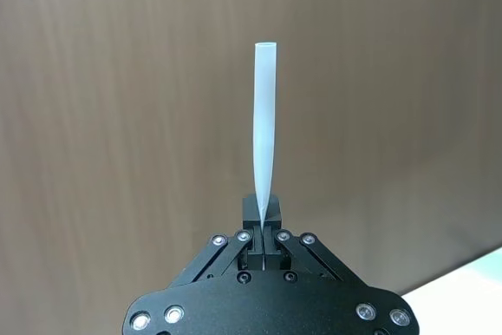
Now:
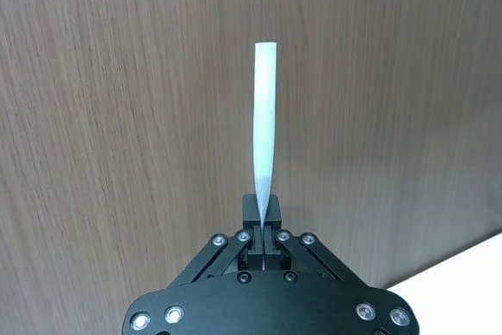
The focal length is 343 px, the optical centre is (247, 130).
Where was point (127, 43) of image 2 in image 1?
[155, 137]
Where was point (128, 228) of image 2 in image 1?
[154, 262]
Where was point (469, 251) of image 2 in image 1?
[438, 280]
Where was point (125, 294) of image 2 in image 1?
hidden
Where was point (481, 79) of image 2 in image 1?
[424, 137]
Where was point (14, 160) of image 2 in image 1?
[82, 217]
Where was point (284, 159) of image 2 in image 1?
hidden
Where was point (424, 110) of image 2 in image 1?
[377, 165]
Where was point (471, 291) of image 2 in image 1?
[435, 314]
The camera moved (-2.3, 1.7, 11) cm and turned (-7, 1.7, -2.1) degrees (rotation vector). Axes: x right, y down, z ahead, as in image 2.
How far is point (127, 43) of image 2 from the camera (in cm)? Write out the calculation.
Match in image 1: (155, 137)
Lens distortion: small
Without the rotation = (155, 137) rotated by (7, -1.7, 2.1) degrees = (144, 91)
Shift in y = 91 − 43 = 48 px
Pixels from centre = 91 − 130 = -39 px
Depth = (focal length × move down − pixels from centre × move ahead) / shift = (343 × 1.7 − (-39) × 11) / 48 = (583.1 − (-429)) / 48 = 1012.1 / 48 = 21.1 cm
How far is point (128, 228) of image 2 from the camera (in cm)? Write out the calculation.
Match in image 1: (154, 262)
Lens distortion: small
Without the rotation = (154, 262) rotated by (7, -1.7, 2.1) degrees = (143, 213)
Shift in x = 143 − 128 = 15 px
Pixels from centre = 143 − 247 = -104 px
Depth = (focal length × move right − pixels from centre × move ahead) / shift = (343 × (-2.3) − (-104) × 11) / 15 = (-788.9 − (-1144)) / 15 = 355.1 / 15 = 23.7 cm
